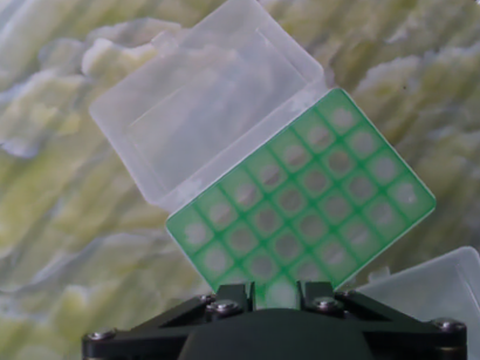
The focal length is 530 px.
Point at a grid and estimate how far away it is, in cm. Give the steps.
Location: (323, 196)
Endpoints: (211, 285), (389, 145)
Size in pixels = sqrt((389 - 211)^2 + (285 - 145)^2) = 226 px
Actual size ≈ 12.1 cm
Depth = focal length * actual size / size in pixels = 530 * 12.1 / 226 = 28.4 cm
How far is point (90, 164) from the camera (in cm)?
40.7
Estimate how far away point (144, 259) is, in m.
0.41
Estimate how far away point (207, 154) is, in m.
0.41
